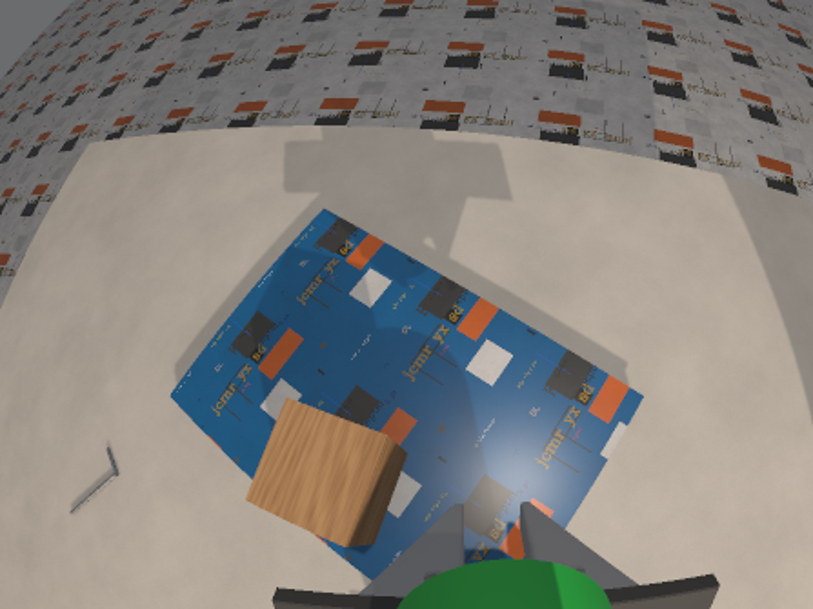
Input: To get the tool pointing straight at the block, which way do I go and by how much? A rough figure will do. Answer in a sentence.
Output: Before approaching the block, the arm must first move 0.06 m to the left and 0.00 m up.
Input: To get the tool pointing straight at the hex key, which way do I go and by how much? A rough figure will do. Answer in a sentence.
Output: Before approaching the hex key, the arm must first move 0.24 m to the left and 0.05 m down.
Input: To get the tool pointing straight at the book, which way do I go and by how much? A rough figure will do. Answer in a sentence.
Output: Before approaching the book, the arm must first move 0.04 m to the left and 0.01 m up.
